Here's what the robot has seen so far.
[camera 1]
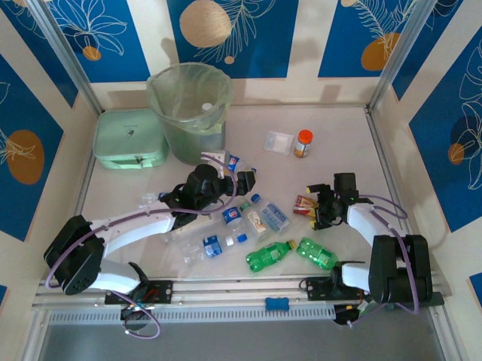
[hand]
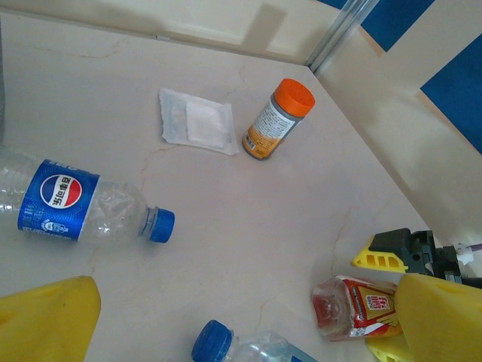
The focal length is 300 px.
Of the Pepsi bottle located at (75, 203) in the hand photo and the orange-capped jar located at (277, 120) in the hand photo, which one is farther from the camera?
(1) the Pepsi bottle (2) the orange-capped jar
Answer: (2) the orange-capped jar
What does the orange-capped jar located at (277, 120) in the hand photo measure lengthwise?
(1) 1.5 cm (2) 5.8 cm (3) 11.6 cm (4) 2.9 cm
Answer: (3) 11.6 cm
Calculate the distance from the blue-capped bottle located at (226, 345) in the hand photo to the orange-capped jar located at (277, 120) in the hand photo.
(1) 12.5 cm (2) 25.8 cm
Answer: (2) 25.8 cm
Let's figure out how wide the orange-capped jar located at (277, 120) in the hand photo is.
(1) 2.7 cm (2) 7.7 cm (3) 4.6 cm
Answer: (3) 4.6 cm
